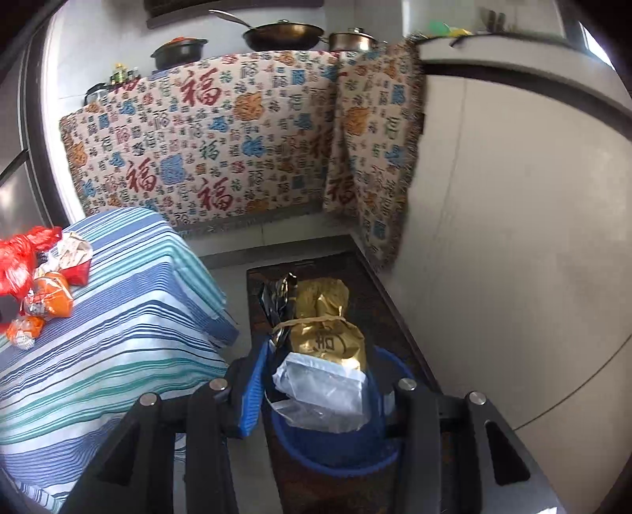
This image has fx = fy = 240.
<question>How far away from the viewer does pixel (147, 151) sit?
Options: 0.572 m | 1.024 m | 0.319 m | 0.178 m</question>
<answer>0.572 m</answer>
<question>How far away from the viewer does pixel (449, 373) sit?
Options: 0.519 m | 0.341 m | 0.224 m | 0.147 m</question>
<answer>0.519 m</answer>
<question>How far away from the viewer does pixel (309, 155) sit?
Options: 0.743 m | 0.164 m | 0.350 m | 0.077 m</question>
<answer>0.743 m</answer>
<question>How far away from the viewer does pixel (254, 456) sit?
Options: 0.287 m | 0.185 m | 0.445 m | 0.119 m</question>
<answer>0.445 m</answer>
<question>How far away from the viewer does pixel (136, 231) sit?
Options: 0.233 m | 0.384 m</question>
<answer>0.384 m</answer>
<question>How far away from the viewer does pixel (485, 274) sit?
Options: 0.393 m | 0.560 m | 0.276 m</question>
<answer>0.393 m</answer>
